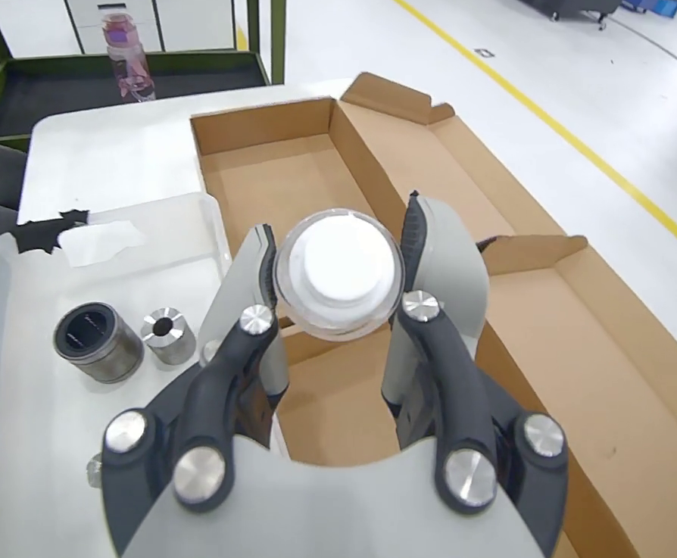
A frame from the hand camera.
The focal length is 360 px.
closest between the spot at (54,85) and the cardboard box @ (635,387):
The cardboard box @ (635,387).
the spot at (355,347) camera depth:
15.5 in.
the spot at (355,347) ↔ the spot at (636,238) distance:
63.6 in.
true distance the cardboard box @ (635,387) to the spot at (54,85):
51.4 in.
camera proximity the spot at (107,257) vs the spot at (596,67):
The spot at (107,257).
front-most of the spot at (636,238), the spot at (530,223):
The spot at (530,223).
line length the spot at (530,223) to the spot at (653,48):
156.9 in.
